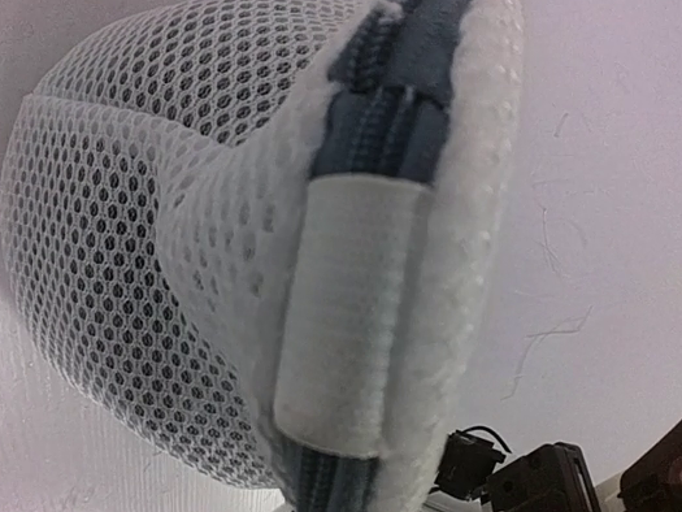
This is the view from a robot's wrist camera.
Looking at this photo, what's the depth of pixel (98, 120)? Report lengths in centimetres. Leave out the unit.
9.6

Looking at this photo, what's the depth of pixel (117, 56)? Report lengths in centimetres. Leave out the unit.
10.0

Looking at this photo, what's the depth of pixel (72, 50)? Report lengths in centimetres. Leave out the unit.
11.3

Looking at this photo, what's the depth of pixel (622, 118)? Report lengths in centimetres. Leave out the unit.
58.0

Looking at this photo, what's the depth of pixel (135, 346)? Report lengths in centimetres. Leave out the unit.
9.9

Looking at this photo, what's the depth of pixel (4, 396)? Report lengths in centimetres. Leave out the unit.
12.0

